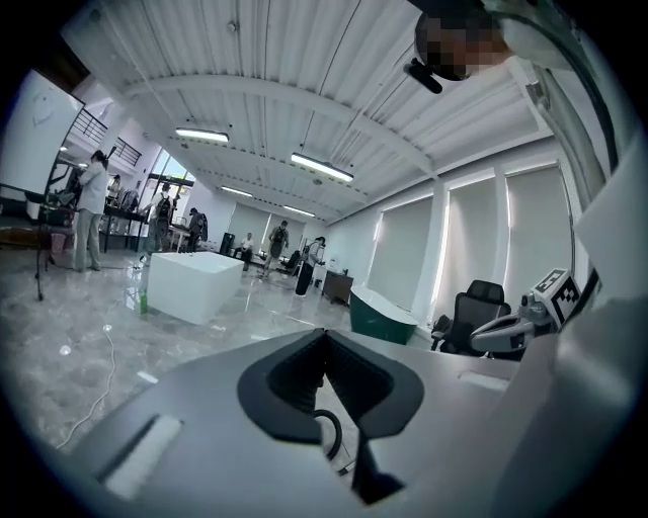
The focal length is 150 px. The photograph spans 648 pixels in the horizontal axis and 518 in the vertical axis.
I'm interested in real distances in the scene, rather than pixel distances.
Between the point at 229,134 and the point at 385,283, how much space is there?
174.21 inches

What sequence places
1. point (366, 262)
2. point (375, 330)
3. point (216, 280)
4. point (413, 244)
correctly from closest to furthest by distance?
point (216, 280)
point (375, 330)
point (413, 244)
point (366, 262)

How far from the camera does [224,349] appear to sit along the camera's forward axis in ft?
3.437

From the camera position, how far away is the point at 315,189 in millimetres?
4222

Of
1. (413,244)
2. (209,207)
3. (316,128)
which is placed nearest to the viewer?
(316,128)

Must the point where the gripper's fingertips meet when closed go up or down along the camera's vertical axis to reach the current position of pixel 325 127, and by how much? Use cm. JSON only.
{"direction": "up", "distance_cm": 203.4}

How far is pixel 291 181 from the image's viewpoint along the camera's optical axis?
3.984 meters

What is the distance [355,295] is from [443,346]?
4.474ft

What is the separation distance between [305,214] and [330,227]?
1124 mm

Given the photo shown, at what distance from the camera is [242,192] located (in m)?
4.448

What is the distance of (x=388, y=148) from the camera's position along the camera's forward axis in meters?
2.010

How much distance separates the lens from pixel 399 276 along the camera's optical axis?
268.7cm

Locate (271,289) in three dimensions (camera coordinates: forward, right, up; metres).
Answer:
(3.443, -1.211, -0.793)

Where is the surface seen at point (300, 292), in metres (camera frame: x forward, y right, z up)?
(3.640, -0.564, -0.897)

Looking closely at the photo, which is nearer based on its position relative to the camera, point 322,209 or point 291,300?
point 291,300

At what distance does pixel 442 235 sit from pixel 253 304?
3.117 m

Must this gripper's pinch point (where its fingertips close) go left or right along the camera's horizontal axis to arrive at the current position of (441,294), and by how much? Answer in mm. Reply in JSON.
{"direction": "right", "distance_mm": 1681}

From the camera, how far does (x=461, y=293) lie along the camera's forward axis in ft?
3.696

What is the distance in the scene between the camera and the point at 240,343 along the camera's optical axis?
1.221 metres

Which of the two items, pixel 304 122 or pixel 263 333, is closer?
pixel 263 333

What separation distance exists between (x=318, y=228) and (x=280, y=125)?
10.646 feet

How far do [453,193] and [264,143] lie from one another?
352.5cm

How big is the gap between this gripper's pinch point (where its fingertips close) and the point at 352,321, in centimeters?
233.7

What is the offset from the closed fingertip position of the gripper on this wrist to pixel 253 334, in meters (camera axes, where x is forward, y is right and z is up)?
(1.340, -0.755, -0.788)

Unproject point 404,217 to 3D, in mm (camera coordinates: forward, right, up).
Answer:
(2886, 1679, 815)

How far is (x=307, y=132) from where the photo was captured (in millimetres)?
2095
